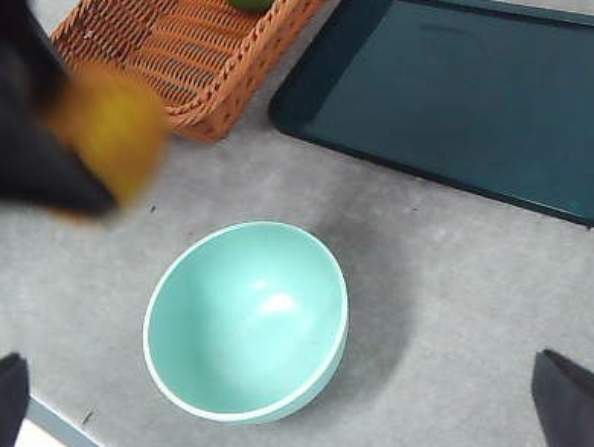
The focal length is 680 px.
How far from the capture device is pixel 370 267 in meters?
0.441

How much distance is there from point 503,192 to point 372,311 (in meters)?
0.111

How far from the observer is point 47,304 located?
1.634 feet

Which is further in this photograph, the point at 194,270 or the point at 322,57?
the point at 322,57

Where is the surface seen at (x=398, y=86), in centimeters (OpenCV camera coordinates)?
(7.5, -10.2, 51.0)

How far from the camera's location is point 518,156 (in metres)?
0.449

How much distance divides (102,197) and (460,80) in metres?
0.322

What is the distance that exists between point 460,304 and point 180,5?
1.287 ft

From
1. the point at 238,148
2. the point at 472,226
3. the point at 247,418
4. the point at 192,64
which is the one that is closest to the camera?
the point at 247,418

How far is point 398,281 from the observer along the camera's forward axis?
430 millimetres

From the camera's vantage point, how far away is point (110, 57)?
0.599 meters

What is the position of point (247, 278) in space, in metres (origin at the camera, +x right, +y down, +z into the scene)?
(-0.032, 0.035, 0.438)

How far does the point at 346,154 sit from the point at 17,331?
0.268 meters

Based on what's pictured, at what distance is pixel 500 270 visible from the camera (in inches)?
16.33

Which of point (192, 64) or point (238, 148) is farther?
point (192, 64)

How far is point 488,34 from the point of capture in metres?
0.513

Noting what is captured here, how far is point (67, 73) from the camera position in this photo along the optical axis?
283 millimetres

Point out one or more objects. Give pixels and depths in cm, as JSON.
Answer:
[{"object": "blurred yellowish fruit", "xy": [104, 135], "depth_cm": 26.4}, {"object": "bowl", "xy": [247, 321], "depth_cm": 44.0}, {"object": "dark rectangular plate", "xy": [491, 96], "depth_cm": 48.1}, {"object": "grey desk", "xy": [468, 347], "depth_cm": 39.6}]
